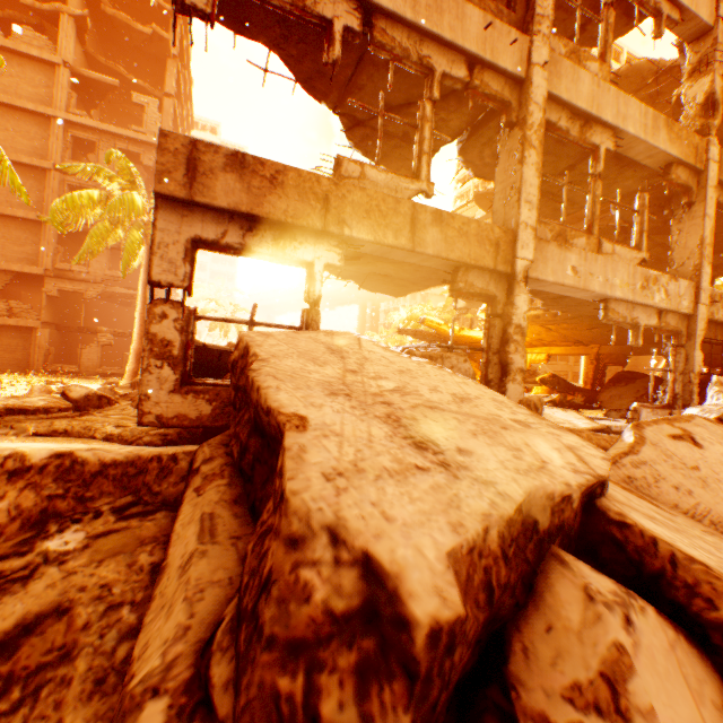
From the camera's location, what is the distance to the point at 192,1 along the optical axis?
3869 millimetres

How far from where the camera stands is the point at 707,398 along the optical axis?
6320mm

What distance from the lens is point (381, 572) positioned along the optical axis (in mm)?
1044

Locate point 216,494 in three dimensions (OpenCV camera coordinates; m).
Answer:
(-0.92, 0.84, 2.29)

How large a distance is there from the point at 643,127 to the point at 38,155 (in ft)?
96.1

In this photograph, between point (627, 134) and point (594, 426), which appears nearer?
point (594, 426)

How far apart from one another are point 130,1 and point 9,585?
4003 cm

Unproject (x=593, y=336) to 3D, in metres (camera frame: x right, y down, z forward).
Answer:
(8.51, -0.93, 13.26)

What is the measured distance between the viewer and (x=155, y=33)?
84.6 ft

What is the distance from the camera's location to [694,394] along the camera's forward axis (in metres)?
7.48

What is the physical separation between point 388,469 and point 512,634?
0.92 meters

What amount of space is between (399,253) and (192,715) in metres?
4.76

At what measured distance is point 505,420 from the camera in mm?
2475

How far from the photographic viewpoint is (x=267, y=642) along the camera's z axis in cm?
100

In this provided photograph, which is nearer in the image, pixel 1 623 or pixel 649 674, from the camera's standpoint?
pixel 649 674

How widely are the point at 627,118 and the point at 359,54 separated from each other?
494 centimetres

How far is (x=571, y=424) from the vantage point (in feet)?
19.9

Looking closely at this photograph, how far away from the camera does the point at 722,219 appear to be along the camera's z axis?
10062mm

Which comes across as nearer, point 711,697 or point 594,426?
point 711,697

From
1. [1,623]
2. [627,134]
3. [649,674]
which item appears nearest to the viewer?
[649,674]

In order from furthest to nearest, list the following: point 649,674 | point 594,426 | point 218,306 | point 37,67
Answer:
point 218,306 → point 37,67 → point 594,426 → point 649,674

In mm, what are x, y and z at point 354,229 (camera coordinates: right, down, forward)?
(-92, -1654, 4543)

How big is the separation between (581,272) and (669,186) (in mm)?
3499
